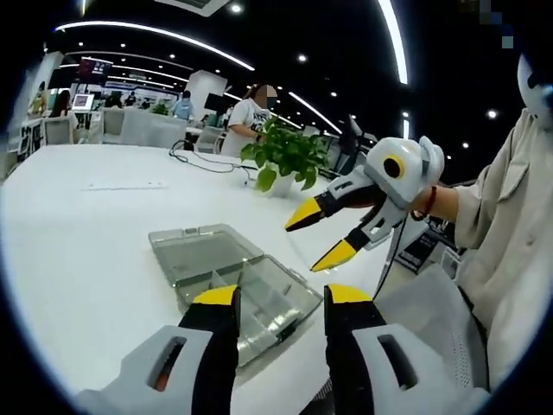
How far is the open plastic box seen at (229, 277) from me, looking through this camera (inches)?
About 9.3 in

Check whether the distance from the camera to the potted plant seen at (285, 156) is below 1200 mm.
Yep

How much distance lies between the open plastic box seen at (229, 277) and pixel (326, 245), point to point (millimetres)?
About 335 mm

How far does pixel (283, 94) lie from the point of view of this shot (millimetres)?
About 4852 mm

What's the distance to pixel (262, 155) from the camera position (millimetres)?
About 683 mm

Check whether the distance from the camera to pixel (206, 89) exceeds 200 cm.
Yep

